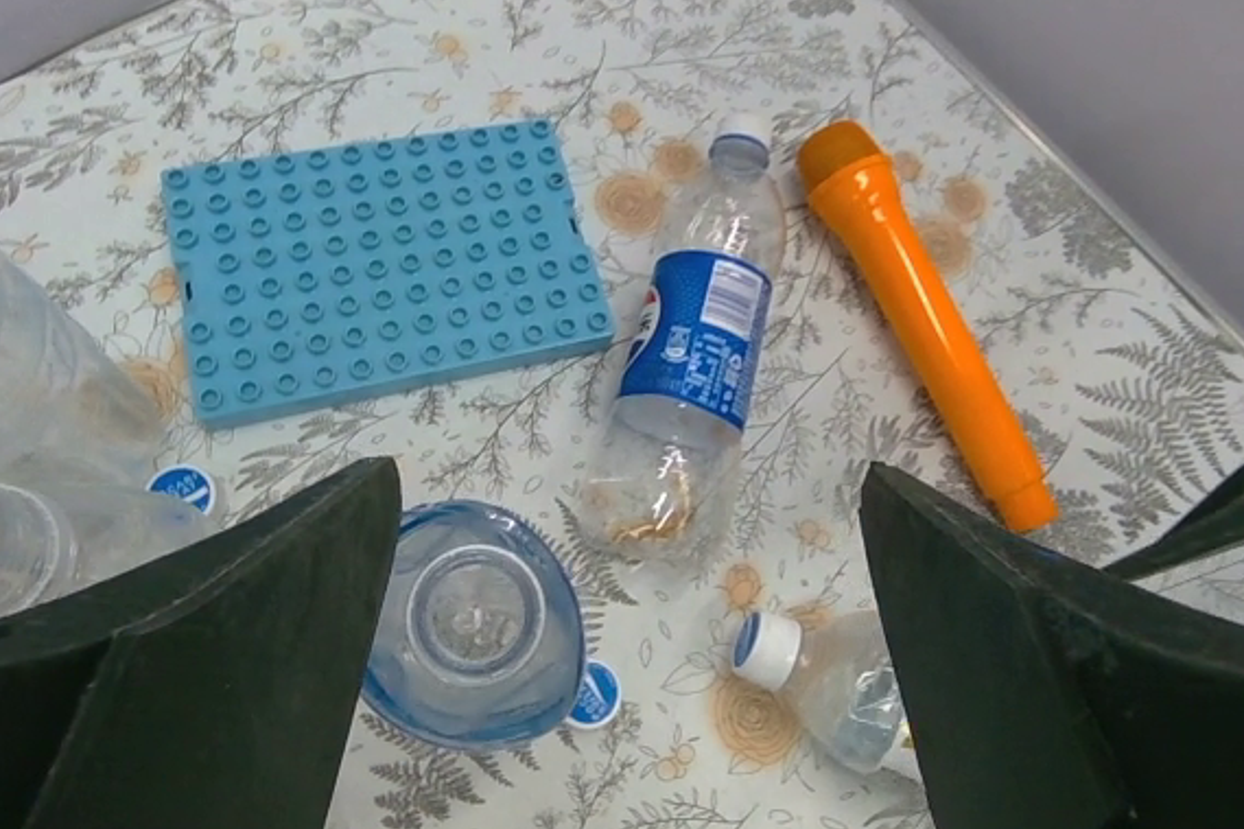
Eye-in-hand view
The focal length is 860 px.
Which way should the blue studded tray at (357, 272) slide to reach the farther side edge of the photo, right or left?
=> right
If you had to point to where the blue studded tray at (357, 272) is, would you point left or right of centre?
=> left
